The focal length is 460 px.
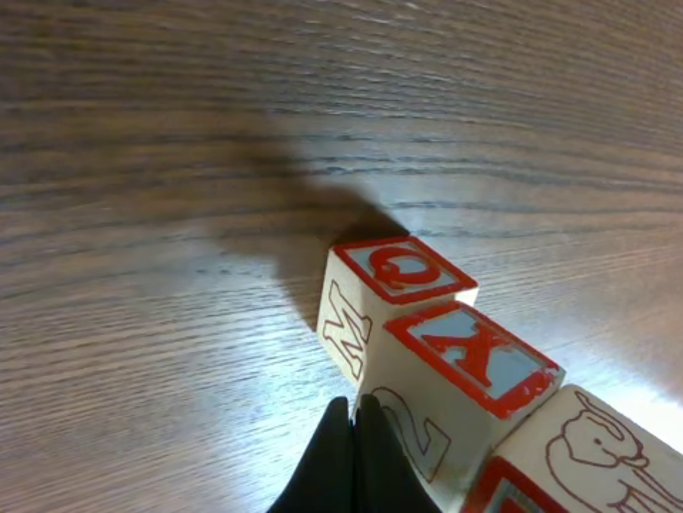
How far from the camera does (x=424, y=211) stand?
0.451 feet

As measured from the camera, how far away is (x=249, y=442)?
14.9cm

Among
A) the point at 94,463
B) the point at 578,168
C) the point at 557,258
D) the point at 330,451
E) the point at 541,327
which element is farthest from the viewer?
the point at 541,327

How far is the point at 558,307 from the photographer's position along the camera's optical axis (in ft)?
0.704

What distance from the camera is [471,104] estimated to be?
0.126m

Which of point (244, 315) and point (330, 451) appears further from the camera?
point (244, 315)

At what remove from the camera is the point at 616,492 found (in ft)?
0.248

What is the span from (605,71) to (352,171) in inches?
3.85

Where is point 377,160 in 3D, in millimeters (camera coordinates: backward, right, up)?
(-120, 10, 25)

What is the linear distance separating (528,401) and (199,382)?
0.084 meters

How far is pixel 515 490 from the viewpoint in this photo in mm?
76

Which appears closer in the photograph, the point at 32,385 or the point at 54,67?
the point at 54,67

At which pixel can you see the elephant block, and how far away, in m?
(613, 456), 0.082 m

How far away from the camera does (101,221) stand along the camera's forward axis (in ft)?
0.305

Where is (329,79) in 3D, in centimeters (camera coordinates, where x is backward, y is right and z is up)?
(-10.2, -0.3, 3.9)

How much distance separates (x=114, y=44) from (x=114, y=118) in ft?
0.041

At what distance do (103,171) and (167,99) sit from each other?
0.018m

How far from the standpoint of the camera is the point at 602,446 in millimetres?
83
